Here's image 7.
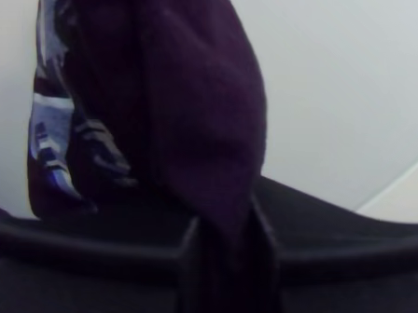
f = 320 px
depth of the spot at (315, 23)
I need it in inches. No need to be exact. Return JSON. {"value_in": 16}
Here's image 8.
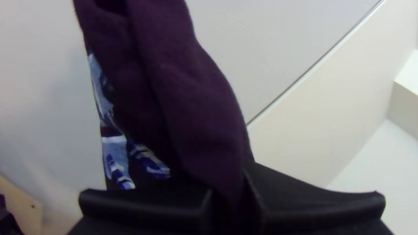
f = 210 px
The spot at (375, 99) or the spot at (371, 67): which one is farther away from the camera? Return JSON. {"value": "spot at (375, 99)"}
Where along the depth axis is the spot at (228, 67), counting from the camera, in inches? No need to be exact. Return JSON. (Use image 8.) {"value_in": 16}
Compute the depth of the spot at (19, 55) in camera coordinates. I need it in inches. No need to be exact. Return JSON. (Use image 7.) {"value_in": 13}
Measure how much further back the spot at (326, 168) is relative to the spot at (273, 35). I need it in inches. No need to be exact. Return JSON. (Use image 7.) {"value_in": 6}
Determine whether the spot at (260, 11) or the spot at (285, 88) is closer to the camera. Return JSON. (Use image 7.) {"value": "spot at (260, 11)"}
